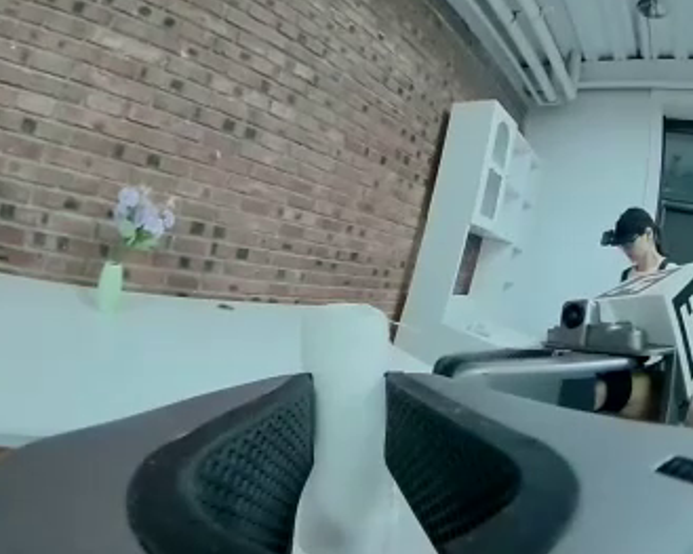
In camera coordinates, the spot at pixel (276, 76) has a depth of 102.1cm.
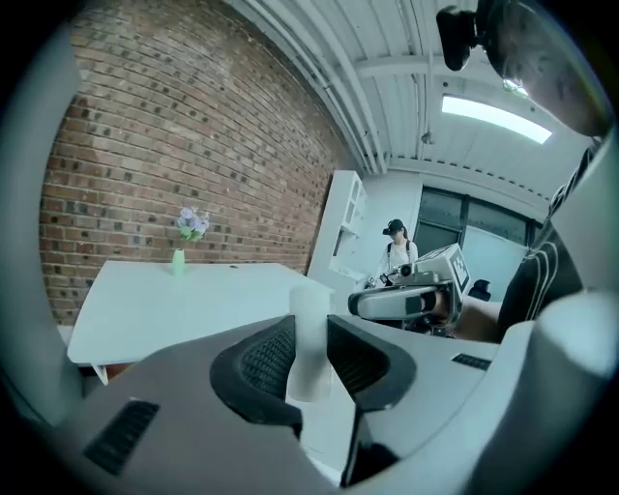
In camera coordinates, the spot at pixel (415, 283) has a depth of 19.1cm.
